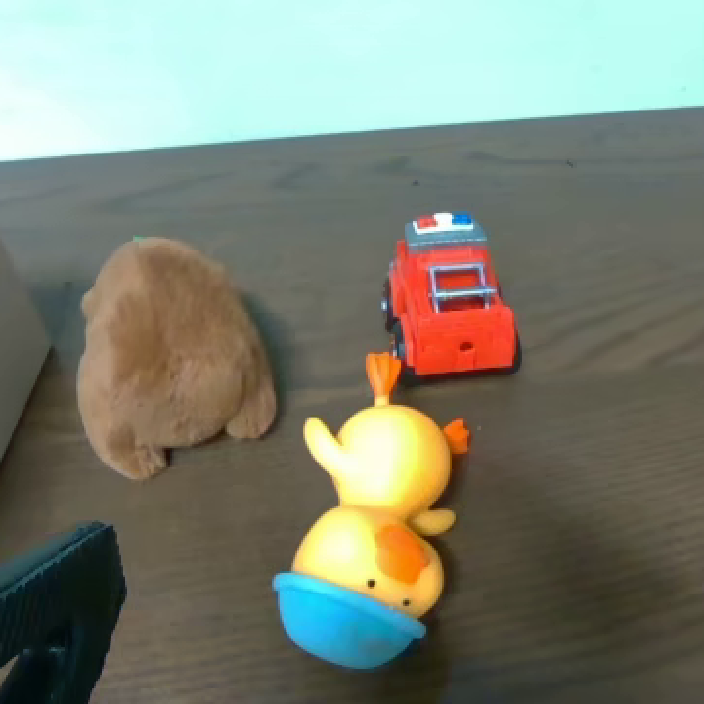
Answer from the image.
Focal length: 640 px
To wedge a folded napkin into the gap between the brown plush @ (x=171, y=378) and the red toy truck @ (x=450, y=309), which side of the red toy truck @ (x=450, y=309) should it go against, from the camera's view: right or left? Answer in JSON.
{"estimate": "left"}
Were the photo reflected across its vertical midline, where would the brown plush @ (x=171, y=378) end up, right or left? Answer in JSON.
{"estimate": "right"}
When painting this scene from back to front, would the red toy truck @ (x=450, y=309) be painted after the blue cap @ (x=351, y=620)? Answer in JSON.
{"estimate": "no"}
